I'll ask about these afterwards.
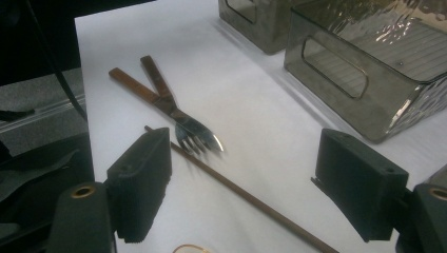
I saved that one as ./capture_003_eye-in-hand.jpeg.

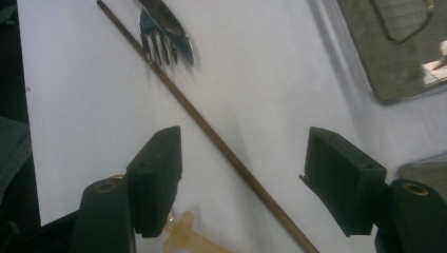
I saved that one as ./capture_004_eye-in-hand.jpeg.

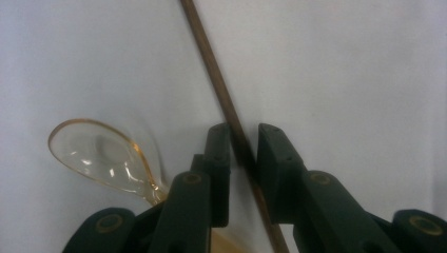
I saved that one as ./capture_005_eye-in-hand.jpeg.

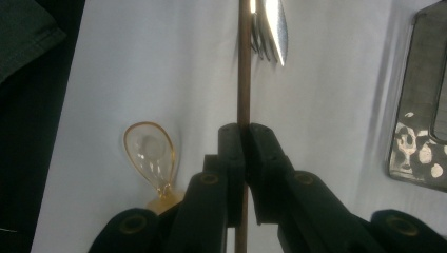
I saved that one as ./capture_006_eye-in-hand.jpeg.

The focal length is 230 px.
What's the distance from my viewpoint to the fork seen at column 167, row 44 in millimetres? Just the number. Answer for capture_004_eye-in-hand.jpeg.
174
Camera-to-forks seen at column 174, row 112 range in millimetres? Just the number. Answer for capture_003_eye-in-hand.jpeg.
258
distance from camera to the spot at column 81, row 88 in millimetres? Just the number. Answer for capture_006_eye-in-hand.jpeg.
139
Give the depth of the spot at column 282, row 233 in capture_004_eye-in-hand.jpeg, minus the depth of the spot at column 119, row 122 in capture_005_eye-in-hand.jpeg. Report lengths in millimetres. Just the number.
46
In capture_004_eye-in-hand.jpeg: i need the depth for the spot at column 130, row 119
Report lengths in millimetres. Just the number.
161
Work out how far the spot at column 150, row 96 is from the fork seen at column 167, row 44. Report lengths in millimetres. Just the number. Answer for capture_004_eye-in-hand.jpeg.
43
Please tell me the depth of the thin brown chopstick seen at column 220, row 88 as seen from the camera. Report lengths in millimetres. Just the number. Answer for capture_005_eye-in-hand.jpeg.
108
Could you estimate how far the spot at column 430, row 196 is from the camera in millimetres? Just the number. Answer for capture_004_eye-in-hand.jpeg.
61
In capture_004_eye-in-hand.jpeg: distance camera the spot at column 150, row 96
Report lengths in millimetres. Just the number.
166
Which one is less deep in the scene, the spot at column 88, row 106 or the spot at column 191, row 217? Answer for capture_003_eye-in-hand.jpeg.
spot at column 191, row 217
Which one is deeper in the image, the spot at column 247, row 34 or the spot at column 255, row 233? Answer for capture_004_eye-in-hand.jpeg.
spot at column 247, row 34
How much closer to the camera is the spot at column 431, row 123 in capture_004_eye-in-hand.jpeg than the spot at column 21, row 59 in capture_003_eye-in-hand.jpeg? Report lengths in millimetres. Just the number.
1016
